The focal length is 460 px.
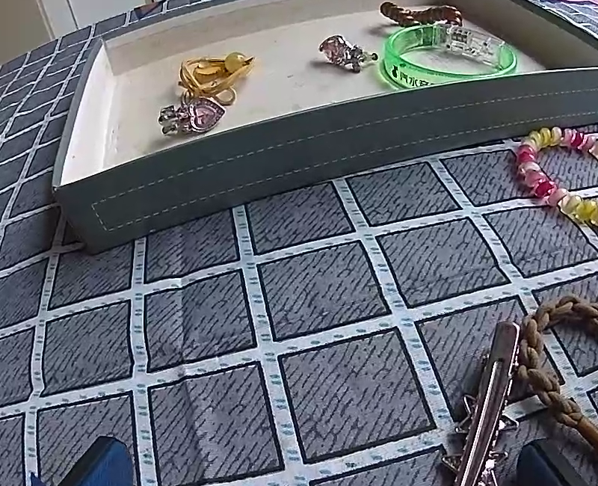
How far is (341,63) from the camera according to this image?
0.261 meters

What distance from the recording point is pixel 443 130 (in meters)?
0.190

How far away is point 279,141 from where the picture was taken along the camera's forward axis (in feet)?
0.568

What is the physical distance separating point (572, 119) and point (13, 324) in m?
0.278

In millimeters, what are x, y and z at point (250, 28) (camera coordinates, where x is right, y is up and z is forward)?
(-39, 168, 332)

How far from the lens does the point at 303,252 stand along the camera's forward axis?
0.165m

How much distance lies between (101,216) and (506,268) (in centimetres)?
15.4

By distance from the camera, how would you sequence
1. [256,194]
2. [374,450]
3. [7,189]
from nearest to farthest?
[374,450] → [256,194] → [7,189]

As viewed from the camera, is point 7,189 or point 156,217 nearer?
point 156,217

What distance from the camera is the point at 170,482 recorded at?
0.114 meters

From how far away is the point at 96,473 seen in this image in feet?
0.287

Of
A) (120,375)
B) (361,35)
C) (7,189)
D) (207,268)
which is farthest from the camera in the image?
(361,35)

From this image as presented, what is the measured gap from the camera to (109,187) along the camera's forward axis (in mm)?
164

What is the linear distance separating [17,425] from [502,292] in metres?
0.173

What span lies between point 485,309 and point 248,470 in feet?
0.291

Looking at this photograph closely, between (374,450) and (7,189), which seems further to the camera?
(7,189)

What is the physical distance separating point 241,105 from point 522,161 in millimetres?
146

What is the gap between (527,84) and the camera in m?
0.181

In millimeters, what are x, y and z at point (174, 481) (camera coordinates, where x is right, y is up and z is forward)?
(-36, -66, 114)

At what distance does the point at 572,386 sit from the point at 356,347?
0.068 metres

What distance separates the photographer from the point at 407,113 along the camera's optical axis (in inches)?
7.03

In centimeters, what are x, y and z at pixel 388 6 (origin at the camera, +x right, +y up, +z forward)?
(5.9, 16.7, 28.7)

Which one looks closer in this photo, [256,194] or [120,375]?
[120,375]
